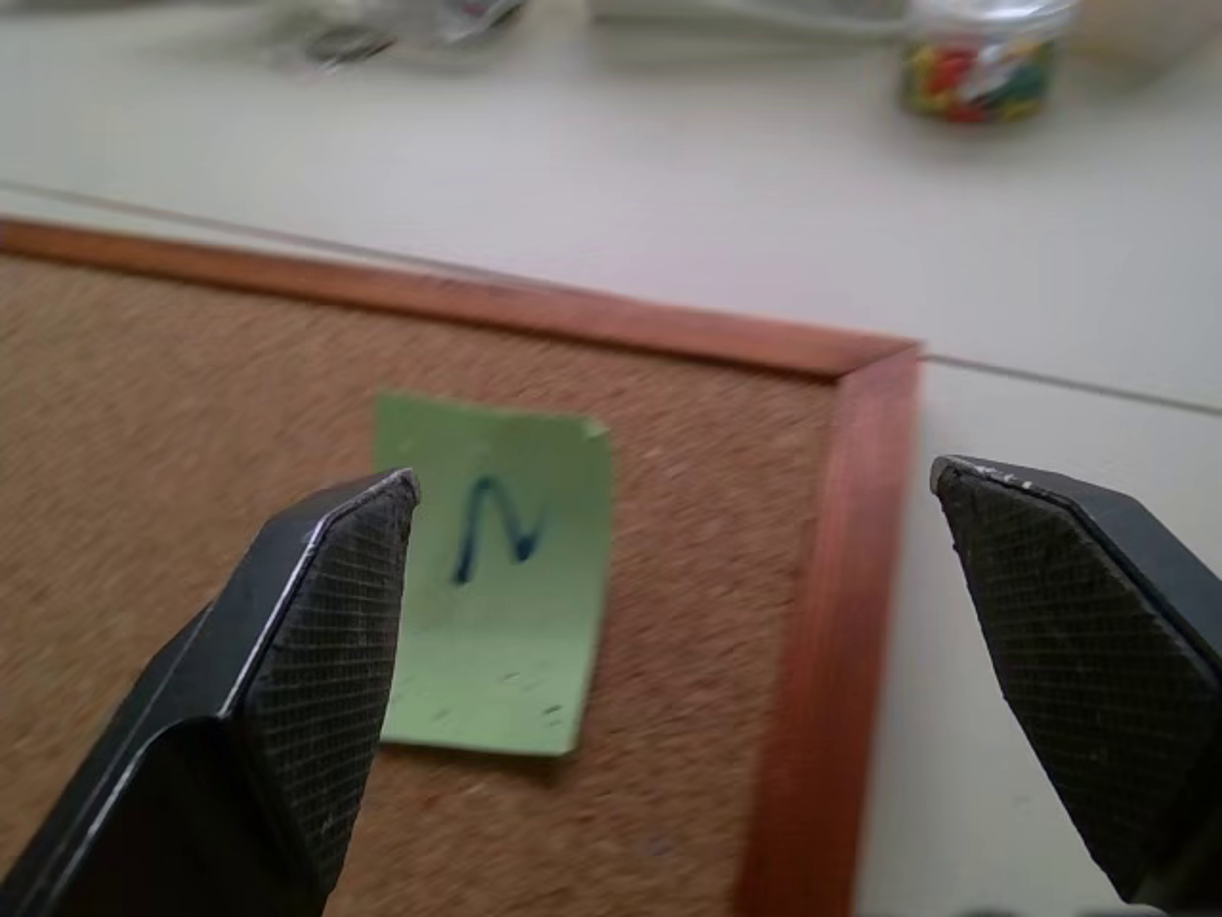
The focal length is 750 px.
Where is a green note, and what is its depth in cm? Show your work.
Pixel: (510, 524)
Edges: (492, 409), (492, 749)
Apparent size = 749 - 409 = 340 px
Actual size: about 7.0 cm
Depth = focal length * actual size / apparent size = 750 * 7.0 / 340 = 15.4 cm
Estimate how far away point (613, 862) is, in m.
0.121
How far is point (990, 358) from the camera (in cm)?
18.6
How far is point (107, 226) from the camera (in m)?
0.280
